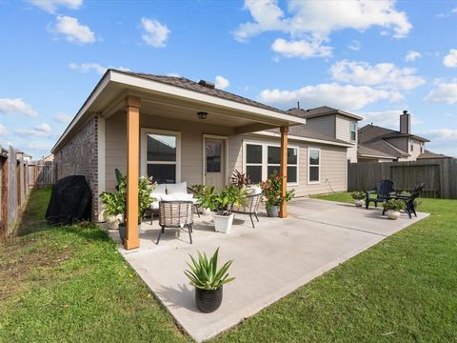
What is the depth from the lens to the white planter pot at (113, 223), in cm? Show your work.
Edges: (112, 215), (112, 229)
Physical span across the line of sight ~ 30.9 cm
Apparent span = 229 - 215 = 14 px
Focal length ~ 250 px
Depth = focal length * physical span / apparent span = 250 * 30.9 / 14 = 551.8 cm
